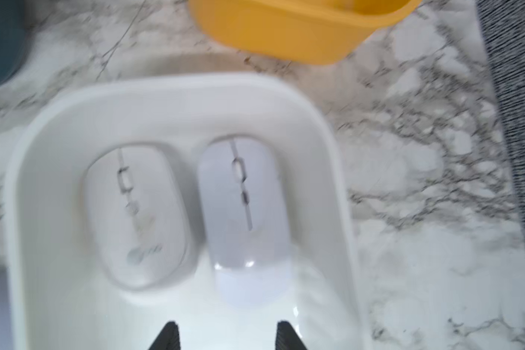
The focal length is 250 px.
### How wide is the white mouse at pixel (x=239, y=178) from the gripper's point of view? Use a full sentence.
A gripper closing on the white mouse at pixel (x=239, y=178) needs an opening of about 57 millimeters.

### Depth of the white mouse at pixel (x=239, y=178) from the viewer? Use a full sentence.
Relative to the camera, the white mouse at pixel (x=239, y=178) sits at a depth of 169 millimeters.

